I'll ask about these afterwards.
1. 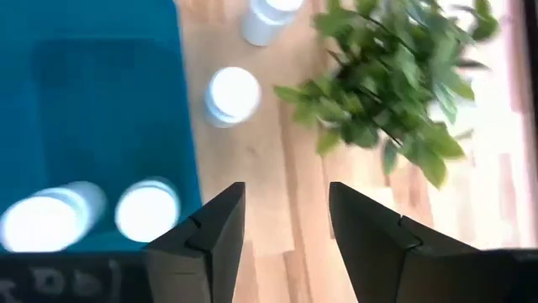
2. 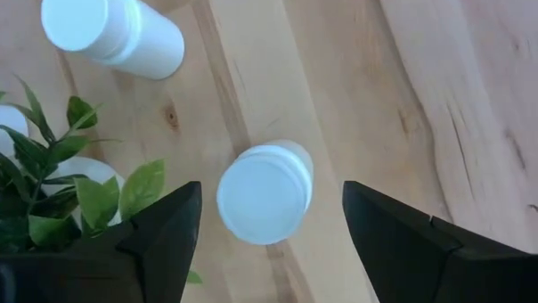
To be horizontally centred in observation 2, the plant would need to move right.
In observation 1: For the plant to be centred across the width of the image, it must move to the left.
